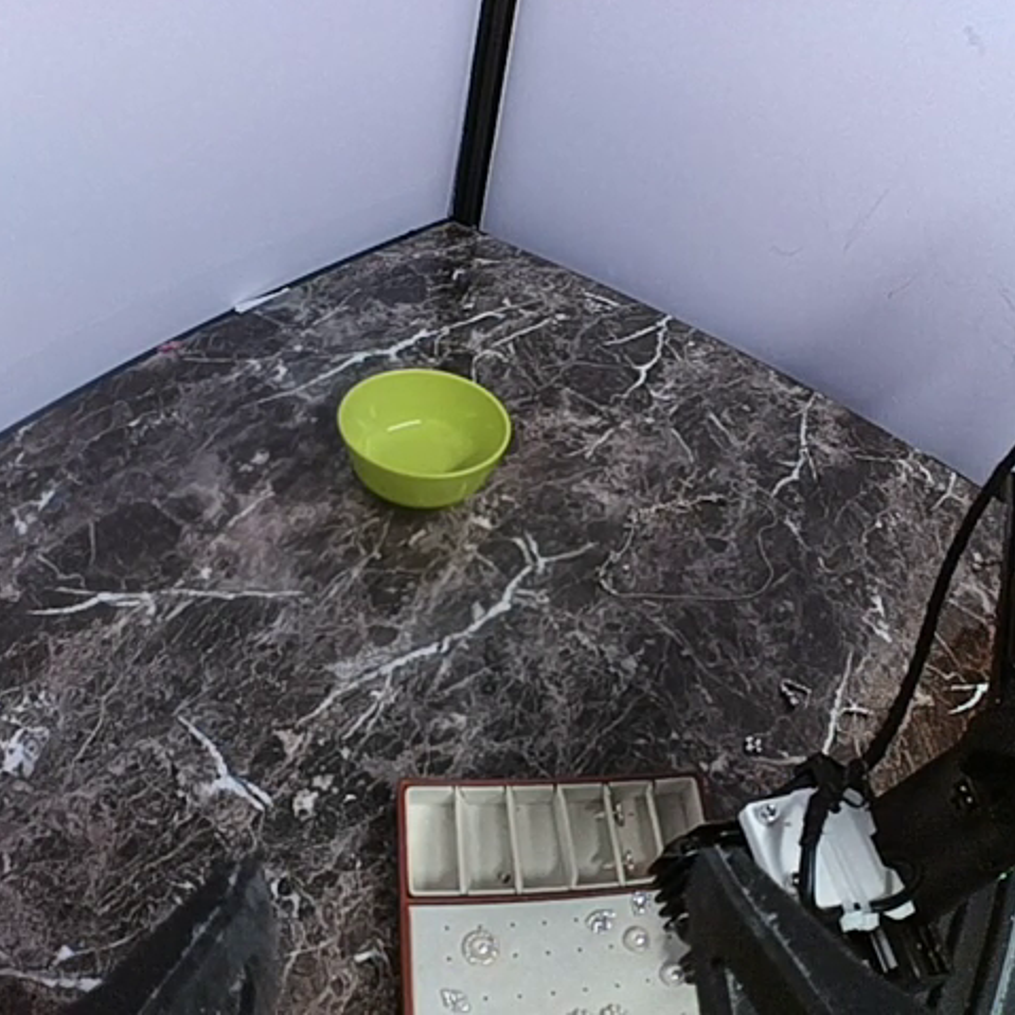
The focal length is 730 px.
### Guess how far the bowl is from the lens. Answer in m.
About 0.520m.

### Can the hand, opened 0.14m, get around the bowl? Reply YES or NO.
YES

